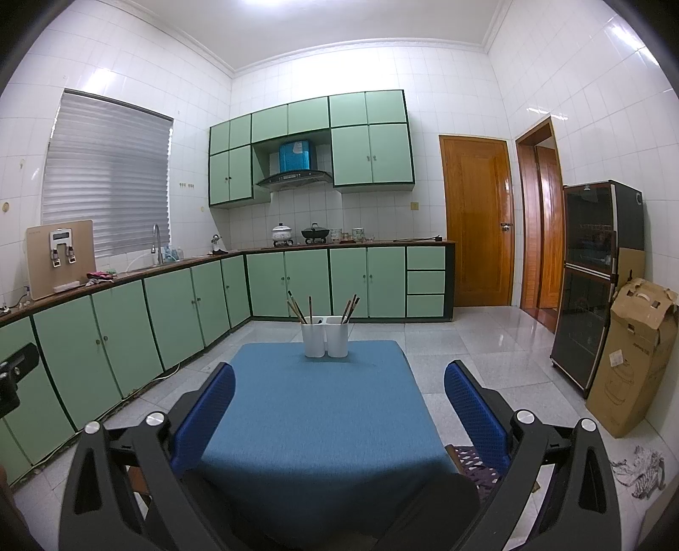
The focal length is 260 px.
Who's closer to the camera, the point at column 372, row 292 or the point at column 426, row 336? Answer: point at column 426, row 336
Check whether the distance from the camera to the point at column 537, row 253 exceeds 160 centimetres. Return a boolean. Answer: True
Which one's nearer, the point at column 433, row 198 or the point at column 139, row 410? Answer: point at column 139, row 410
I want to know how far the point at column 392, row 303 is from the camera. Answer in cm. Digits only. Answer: 247
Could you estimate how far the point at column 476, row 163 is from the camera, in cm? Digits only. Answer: 246
